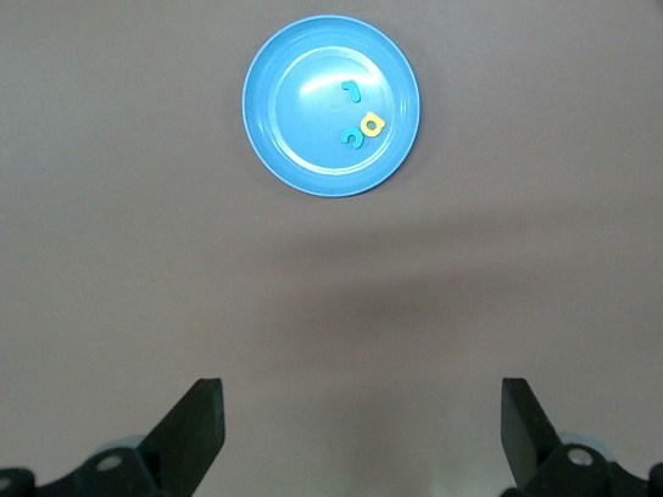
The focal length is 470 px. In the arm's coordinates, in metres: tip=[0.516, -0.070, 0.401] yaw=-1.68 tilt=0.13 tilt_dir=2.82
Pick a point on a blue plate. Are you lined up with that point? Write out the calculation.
Blue plate: at (332, 95)
Where the gripper would land: (394, 187)
Gap right in the picture ≈ -0.068 m
Gap up in the picture ≈ 0.108 m
Picture right, in the arm's axes = (cos(yaw), sin(yaw)) = (cos(-1.68), sin(-1.68)) = (-0.109, -0.994)
Picture up, in the arm's axes = (-sin(yaw), cos(yaw)) = (0.994, -0.109)
Move = gap right × picture right + gap up × picture up = -0.068 × (-0.109, -0.994) + 0.108 × (0.994, -0.109) = (0.115, 0.056) m
New position = tip + move = (0.516, -0.070) + (0.115, 0.056) = (0.631, -0.014) m
Length of the move = √(0.115² + 0.056²) = 0.128 m
Lined up (within 0.02 m)? 0.128 ≥ 0.02, so no
